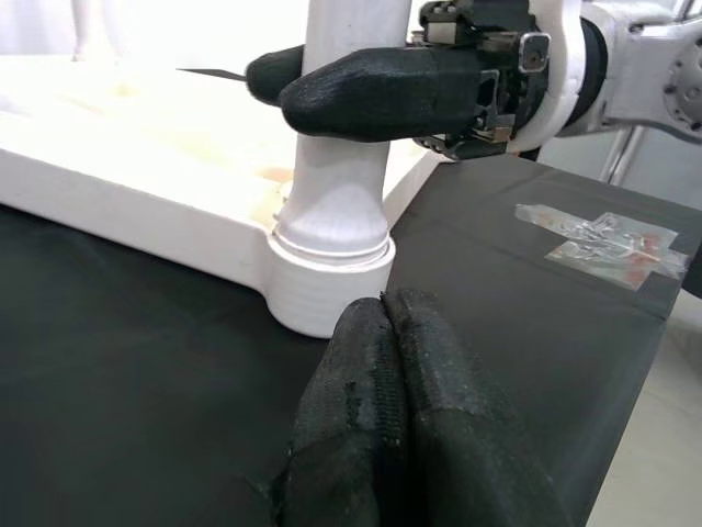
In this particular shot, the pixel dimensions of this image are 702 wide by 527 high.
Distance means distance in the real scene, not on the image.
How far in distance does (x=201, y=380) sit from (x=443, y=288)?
0.517 feet

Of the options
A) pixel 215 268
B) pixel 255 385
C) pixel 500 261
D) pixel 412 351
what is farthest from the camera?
pixel 500 261

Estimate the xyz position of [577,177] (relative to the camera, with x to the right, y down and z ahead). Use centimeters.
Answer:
(28.9, -11.1, 57.1)

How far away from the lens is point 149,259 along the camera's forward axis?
262 mm

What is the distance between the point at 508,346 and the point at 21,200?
0.300 m

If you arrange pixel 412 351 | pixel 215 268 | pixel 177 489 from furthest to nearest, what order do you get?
1. pixel 215 268
2. pixel 177 489
3. pixel 412 351

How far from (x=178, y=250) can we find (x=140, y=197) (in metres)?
0.034

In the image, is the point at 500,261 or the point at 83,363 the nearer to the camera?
the point at 83,363

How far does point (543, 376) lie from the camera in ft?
0.709

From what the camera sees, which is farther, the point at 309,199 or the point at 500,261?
the point at 500,261

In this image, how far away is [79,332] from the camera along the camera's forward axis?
20.4 cm

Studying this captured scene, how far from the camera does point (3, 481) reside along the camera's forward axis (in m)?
0.141

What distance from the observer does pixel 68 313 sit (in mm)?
214

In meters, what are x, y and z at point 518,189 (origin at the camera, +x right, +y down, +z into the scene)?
(0.182, -0.082, 0.492)

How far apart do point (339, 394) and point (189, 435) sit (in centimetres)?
12.5

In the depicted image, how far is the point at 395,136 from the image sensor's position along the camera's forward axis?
15.4 centimetres

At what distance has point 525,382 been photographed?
8.31 inches

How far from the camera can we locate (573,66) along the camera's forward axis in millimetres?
177

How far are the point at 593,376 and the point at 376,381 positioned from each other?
199mm

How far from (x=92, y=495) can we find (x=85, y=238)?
0.176m

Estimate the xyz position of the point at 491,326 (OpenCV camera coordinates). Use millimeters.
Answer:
(77, 36, 249)

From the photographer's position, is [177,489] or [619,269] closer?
[177,489]

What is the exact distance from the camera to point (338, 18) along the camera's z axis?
0.148 m
